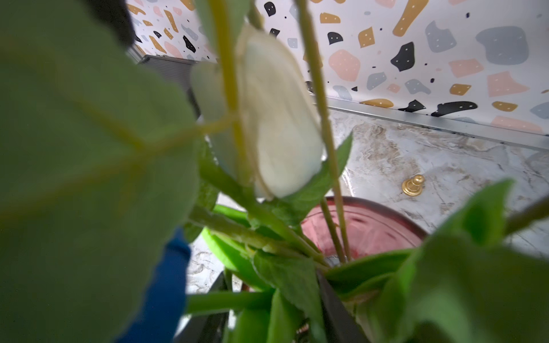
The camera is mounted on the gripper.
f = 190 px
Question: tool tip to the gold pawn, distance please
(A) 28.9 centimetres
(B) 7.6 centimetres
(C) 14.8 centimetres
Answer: (A)

